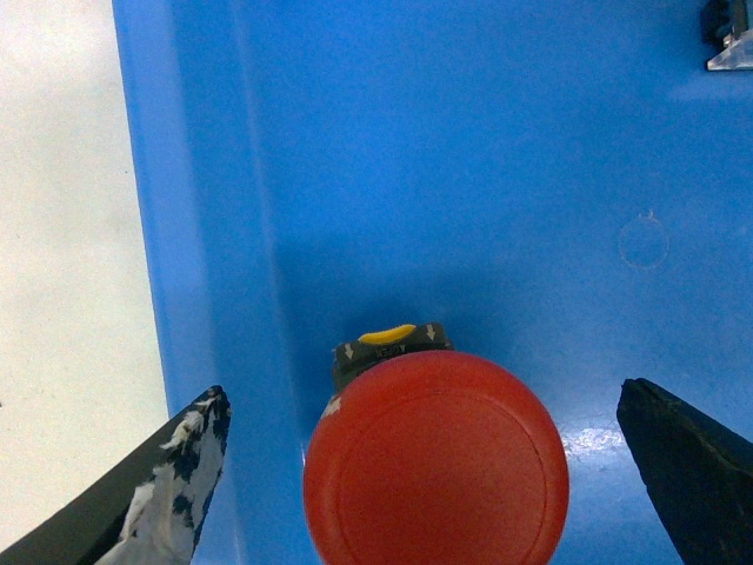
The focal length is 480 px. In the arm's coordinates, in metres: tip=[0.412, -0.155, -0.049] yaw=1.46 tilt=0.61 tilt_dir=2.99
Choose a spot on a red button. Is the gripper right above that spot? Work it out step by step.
Red button: at (435, 460)
Where the gripper would land: (430, 404)
Gap right in the image ≈ -0.002 m
Gap up in the image ≈ -0.005 m
Image right, in the arm's axes = (cos(yaw), sin(yaw)) = (cos(1.46), sin(1.46)) = (0.111, 0.994)
Image up, in the arm's axes = (-sin(yaw), cos(yaw)) = (-0.994, 0.111)
Move = gap right × image right + gap up × image up = -0.002 × (0.111, 0.994) + (-0.005) × (-0.994, 0.111) = (0.005, -0.003) m
New position = tip + move = (0.412, -0.155) + (0.005, -0.003) = (0.417, -0.158) m
Length of the move = √(0.005² + (-0.003)²) = 0.006 m
Lined up (within 0.02 m)? 0.006 < 0.02, so yes
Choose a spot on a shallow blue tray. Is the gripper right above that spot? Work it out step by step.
Shallow blue tray: at (471, 177)
Where the gripper would land: (430, 404)
Gap right in the image ≈ 0.017 m
Gap up in the image ≈ 0.061 m
Image right, in the arm's axes = (cos(yaw), sin(yaw)) = (cos(1.46), sin(1.46)) = (0.111, 0.994)
Image up, in the arm's axes = (-sin(yaw), cos(yaw)) = (-0.994, 0.111)
Move = gap right × image right + gap up × image up = 0.017 × (0.111, 0.994) + 0.061 × (-0.994, 0.111) = (-0.059, 0.024) m
New position = tip + move = (0.412, -0.155) + (-0.059, 0.024) = (0.353, -0.131) m
Length of the move = √((-0.059)² + 0.024²) = 0.064 m
Lined up (within 0.02 m)? 0.064 ≥ 0.02, so no
